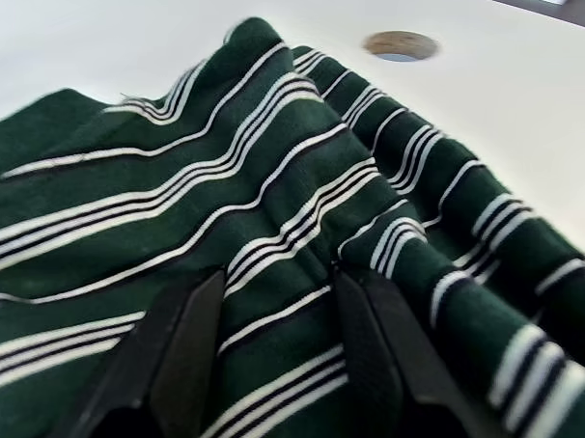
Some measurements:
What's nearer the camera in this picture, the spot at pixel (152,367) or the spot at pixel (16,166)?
Out of the spot at pixel (152,367) and the spot at pixel (16,166), closest to the camera is the spot at pixel (152,367).
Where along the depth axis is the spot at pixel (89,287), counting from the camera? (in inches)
The camera is separated from the spot at pixel (89,287) by 3.4 inches.
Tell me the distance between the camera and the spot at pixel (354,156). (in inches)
The spot at pixel (354,156) sits 4.3 inches from the camera.
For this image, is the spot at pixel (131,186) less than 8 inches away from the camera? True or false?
true
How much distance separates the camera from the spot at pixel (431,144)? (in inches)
The distance from the camera to the spot at pixel (431,144) comes out to 4.3 inches.
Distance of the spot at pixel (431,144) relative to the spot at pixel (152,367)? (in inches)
The segment joining the spot at pixel (152,367) and the spot at pixel (431,144) has a length of 4.3 inches.
